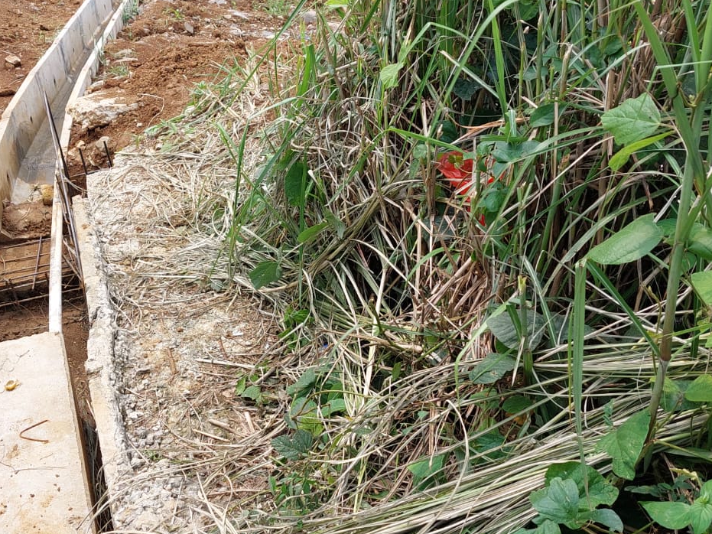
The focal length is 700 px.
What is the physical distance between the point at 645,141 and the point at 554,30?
2.84 ft

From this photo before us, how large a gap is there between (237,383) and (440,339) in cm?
91

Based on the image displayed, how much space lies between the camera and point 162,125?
14.4 ft

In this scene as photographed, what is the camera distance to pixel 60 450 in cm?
294

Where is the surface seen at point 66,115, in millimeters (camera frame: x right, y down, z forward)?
(-2344, -1228, 5475)

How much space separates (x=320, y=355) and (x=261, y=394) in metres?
0.25

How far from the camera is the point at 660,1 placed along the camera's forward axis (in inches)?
65.2

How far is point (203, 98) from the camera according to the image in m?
4.51

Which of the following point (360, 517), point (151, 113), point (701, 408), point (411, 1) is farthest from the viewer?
point (151, 113)

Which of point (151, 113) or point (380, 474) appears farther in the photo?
point (151, 113)

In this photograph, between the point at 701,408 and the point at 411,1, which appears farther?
the point at 411,1

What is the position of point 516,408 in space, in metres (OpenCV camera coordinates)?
(0.39, 0.35, 1.78)

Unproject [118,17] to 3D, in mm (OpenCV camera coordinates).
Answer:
(-2873, -3020, 8247)

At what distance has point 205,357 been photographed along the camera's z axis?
273 centimetres

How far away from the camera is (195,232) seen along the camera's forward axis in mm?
3413

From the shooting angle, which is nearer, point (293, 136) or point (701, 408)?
point (701, 408)

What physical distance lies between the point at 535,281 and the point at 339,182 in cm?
117

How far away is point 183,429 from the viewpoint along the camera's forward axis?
2.44 metres

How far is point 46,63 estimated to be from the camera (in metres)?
7.41

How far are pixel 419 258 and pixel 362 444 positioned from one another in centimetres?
60

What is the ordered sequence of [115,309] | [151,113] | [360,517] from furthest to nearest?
[151,113] → [115,309] → [360,517]

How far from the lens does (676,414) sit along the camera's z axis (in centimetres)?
153

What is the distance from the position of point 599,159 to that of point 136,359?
1.87 meters
